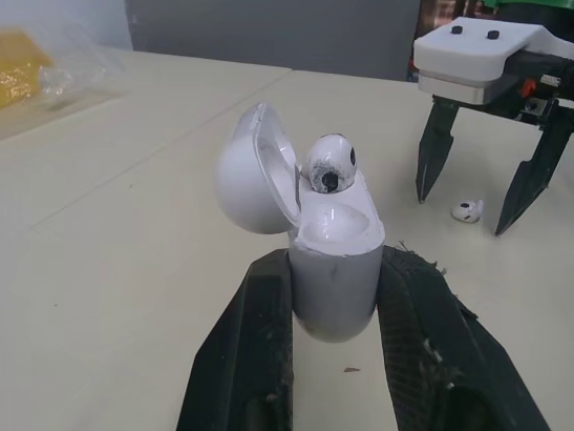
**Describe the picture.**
A dark two-fingered gripper holds an open white earbud case above a pale table, while another gripper has its fingers either side of a small white earbud.

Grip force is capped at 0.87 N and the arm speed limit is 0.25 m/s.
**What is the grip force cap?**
The grip force is capped at 0.87 N.

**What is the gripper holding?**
An open white earbud case

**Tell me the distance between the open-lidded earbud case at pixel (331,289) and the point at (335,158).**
That's roughly 29mm.

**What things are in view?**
An open white earbud case with an earbud in it, a small white earbud on the table, two grippers, a clear plastic bag with something yellow, and a pale tabletop.

